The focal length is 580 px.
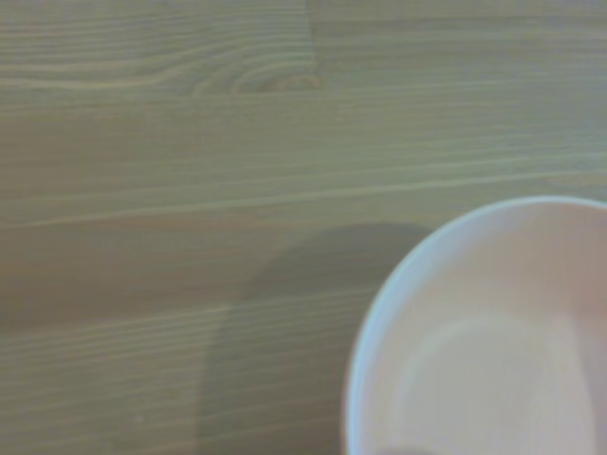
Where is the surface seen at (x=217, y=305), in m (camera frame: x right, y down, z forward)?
(-0.028, 0.025, 0.193)

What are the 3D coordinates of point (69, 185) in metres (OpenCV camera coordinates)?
(-0.079, -0.015, 0.200)

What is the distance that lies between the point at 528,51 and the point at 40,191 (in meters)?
0.201

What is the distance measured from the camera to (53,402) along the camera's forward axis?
6.92 inches

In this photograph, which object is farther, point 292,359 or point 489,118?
point 489,118

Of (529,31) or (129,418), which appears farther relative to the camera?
(529,31)

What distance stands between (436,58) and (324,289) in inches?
4.36

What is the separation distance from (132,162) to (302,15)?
0.093 meters

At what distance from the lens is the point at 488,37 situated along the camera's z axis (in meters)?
0.249

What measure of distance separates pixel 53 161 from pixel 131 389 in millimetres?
83

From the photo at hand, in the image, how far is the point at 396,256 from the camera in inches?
8.20

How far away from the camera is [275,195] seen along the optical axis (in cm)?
20.9

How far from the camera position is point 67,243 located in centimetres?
19.3

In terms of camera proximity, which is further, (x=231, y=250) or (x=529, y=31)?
(x=529, y=31)

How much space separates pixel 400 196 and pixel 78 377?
0.411 feet

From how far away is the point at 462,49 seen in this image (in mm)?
244

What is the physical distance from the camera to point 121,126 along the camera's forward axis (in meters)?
0.210

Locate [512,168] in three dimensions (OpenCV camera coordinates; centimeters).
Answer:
(8.2, -2.4, 22.8)

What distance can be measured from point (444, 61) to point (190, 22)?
0.103 meters

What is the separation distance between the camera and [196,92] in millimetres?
219

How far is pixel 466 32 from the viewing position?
0.813 ft
